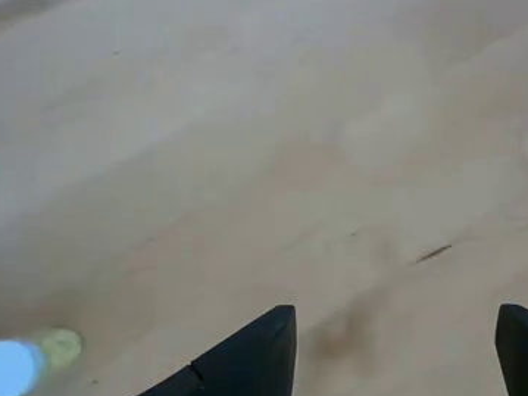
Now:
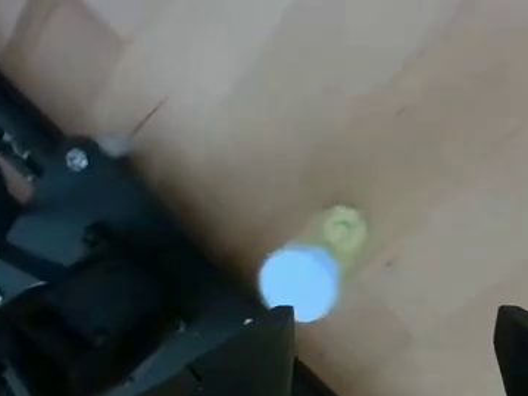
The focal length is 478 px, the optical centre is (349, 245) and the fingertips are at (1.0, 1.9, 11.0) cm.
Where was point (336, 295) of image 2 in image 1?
[31, 386]
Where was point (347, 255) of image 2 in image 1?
[57, 367]
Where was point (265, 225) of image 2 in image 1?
out of view
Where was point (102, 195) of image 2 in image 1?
out of view
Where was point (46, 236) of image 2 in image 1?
out of view
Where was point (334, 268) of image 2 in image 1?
[39, 361]
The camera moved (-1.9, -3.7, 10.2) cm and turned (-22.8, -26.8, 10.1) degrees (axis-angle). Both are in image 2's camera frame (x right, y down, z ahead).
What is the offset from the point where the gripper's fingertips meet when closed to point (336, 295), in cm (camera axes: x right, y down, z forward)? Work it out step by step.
Match in image 1: (31, 386)
Lens distortion: small
Without the rotation = (31, 386) rotated by (22.8, 26.8, -10.1) degrees = (307, 209)
Shift in y = 209 − 295 = -86 px
Pixels from centre = 209 − 245 = -36 px
Depth = (focal length × move down − pixels from centre × move ahead) / shift = (478 × (-3.7) − (-36) × 10.2) / (-86) = (-1768.6 − (-367.2)) / (-86) = -1401.4 / (-86) = 16.3 cm
Right of the camera = (x − centre x) × depth / focal length = (336 − 349) × 16.3 / 478 = -0.4 cm
Down from the camera = (y − centre y) × depth / focal length = (295 − 245) × 16.3 / 478 = 1.7 cm
From the fingertips = (right, down, depth) − fingertips = (-0.4, 1.7, 16.3) − (1.0, 1.9, 11.0) = (-1.4, -0.2, 5.3) cm
Would the fingertips close on that exact spot? no
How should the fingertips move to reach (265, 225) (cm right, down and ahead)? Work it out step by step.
Match in image 1: out of view, so can't triangulate
Estimated depth ≈ 22.8 cm
Right of the camera = (x − centre x) × depth / focal length = (265 − 349) × 22.8 / 478 = -4.0 cm
Down from the camera = (y − centre y) × depth / focal length = (225 − 245) × 22.8 / 478 = -1.0 cm
From the fingertips = (right, down, depth) − fingertips = (-4.0, -1.0, 22.8) − (1.0, 1.9, 11.0) = (-5.0, -2.9, 11.8) cm
Would the fingertips close on that exact spot? no
